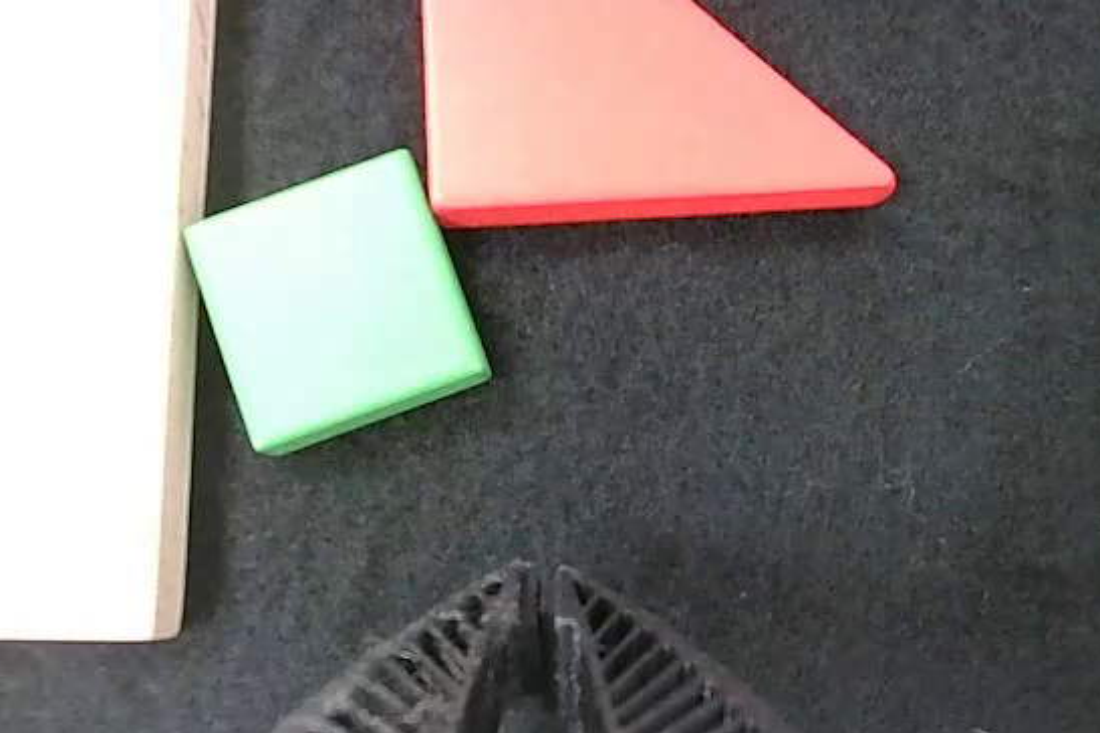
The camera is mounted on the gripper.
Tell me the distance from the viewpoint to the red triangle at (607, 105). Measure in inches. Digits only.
5.8
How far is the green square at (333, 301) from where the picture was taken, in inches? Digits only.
5.6
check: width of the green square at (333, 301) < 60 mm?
yep
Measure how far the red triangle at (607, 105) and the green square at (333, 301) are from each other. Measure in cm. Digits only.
5.4
